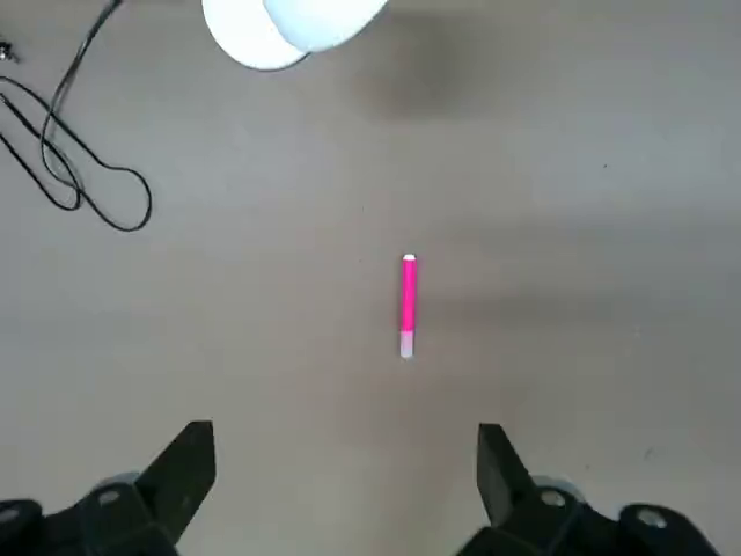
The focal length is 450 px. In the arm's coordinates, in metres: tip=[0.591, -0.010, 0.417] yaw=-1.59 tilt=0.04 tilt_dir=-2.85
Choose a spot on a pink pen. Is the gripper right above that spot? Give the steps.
Pink pen: at (408, 304)
Spot straight below the gripper: (367, 270)
Offset right in the picture ~ 0.050 m
Offset up in the picture ~ -0.041 m
Picture right, in the arm's axes = (cos(yaw), sin(yaw)) = (cos(-1.59), sin(-1.59)) = (-0.019, -1.000)
Picture up, in the arm's axes = (-sin(yaw), cos(yaw)) = (1.000, -0.019)
Move = offset right * picture right + offset up * picture up = 0.050 * (-0.019, -1.000) + (-0.041) * (1.000, -0.019) = (-0.042, -0.049) m
Target = tip + move = (0.591, -0.010) + (-0.042, -0.049) = (0.549, -0.059) m
Length of the move = sqrt((-0.042)**2 + (-0.049)**2) = 0.065 m
Lined up (within 0.02 m)? 0.065 >= 0.02, so no
